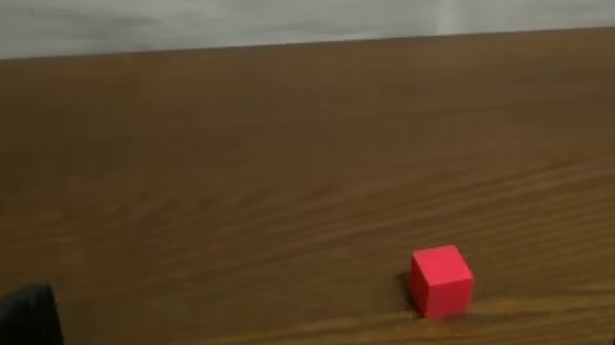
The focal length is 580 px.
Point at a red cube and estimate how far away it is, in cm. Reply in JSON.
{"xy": [440, 272], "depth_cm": 31.3}
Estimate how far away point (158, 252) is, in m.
0.360
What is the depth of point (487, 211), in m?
0.401
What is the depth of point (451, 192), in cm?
42.1
